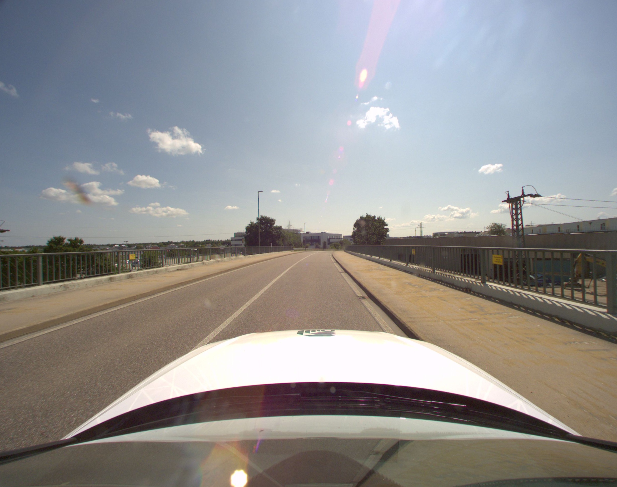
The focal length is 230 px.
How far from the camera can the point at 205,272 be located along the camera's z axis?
1135cm

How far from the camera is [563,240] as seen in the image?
51839 millimetres

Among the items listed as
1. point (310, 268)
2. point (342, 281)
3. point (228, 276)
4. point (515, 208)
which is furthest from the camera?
point (515, 208)

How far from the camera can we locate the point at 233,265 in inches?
586

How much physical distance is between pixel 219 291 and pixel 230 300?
1370 millimetres

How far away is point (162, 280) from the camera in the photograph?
8.92 m

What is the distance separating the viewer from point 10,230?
62.8 ft

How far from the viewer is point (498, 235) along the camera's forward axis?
57066 mm

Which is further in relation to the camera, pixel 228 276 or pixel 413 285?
pixel 228 276

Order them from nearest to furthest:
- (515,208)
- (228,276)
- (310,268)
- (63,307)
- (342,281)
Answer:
(63,307) < (342,281) < (228,276) < (310,268) < (515,208)

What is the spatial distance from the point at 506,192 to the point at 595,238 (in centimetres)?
5356

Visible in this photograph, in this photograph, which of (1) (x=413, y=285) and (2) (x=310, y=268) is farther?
(2) (x=310, y=268)

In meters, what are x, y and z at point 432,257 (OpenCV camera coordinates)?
(4.29, 0.53, 8.26)

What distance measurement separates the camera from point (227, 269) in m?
12.9

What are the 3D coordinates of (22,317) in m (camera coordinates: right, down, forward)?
(-5.60, 1.43, 4.45)

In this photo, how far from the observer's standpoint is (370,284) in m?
7.61

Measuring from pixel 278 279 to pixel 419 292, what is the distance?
563 cm

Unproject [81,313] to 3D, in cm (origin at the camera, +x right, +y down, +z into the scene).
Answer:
(-495, 150, 493)

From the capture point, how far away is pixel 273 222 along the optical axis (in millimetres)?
50679

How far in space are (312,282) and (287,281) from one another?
1.09 metres

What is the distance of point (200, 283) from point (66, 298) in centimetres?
361

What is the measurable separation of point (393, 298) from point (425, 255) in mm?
4098
